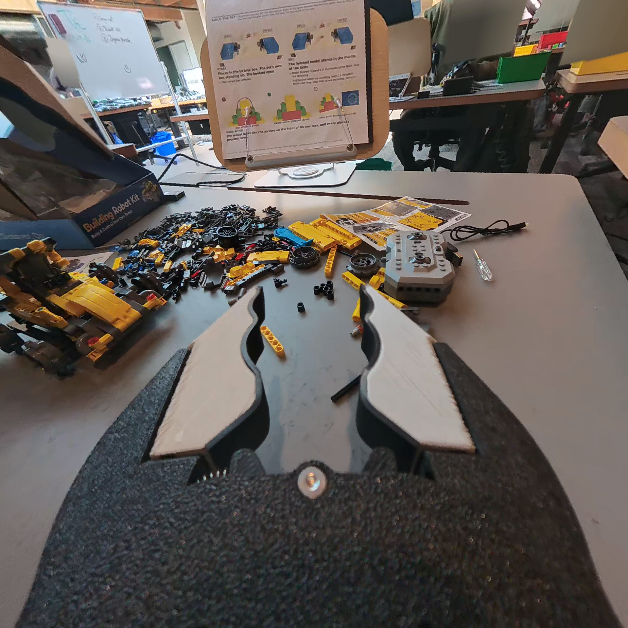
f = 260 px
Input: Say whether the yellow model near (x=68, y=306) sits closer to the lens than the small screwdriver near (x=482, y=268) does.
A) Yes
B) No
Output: A
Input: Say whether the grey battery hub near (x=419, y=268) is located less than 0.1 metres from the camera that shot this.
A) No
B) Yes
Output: A
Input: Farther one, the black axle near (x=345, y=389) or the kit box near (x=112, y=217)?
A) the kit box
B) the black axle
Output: A
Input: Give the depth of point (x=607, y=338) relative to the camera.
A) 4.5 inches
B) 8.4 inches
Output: B
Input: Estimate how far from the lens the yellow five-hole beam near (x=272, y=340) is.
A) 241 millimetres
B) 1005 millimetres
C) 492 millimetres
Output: A
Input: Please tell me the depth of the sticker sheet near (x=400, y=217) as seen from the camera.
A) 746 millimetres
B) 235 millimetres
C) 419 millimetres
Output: C
